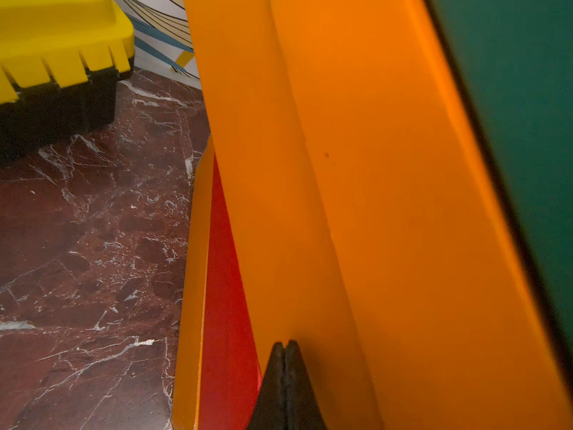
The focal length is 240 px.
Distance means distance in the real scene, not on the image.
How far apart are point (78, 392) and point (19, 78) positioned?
0.285m

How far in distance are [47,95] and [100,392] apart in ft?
0.943

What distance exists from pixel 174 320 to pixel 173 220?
0.131 meters

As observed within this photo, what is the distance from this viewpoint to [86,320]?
27.4 centimetres

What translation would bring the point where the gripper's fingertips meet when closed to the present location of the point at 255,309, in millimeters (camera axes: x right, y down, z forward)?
(-15, -6, 26)

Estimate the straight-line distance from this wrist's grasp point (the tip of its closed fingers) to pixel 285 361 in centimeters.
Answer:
1.4

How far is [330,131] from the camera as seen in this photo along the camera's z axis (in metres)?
0.072

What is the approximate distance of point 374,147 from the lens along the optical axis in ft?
0.199

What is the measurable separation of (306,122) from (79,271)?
33.7 cm

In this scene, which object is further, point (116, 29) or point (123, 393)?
point (123, 393)

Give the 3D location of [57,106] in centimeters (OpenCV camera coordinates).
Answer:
(-24.3, -10.7, 25.2)

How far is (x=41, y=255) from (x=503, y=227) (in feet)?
1.277

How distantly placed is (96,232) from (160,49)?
12.47 inches

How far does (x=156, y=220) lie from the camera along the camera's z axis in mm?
346

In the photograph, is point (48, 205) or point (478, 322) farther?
point (48, 205)

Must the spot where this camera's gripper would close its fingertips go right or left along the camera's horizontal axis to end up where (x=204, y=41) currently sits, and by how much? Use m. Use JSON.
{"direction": "left", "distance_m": 0.049}

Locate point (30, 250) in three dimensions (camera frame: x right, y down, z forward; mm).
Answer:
(-285, 37, 265)

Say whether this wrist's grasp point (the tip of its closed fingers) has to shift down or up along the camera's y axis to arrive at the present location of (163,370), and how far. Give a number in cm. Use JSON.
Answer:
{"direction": "down", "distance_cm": 13.1}

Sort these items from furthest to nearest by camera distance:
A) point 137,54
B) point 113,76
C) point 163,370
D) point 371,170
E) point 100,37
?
point 137,54, point 163,370, point 113,76, point 100,37, point 371,170

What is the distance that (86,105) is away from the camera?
28.2 centimetres

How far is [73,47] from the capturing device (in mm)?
205

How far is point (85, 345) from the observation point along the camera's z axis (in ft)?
0.876

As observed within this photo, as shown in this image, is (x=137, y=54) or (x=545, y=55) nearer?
(x=545, y=55)

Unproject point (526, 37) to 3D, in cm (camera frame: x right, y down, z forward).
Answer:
(4.3, -3.0, 4.4)

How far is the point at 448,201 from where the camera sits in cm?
4.9

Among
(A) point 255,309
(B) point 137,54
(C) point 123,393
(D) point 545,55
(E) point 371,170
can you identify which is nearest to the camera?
(D) point 545,55

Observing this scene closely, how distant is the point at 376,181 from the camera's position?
0.061 metres
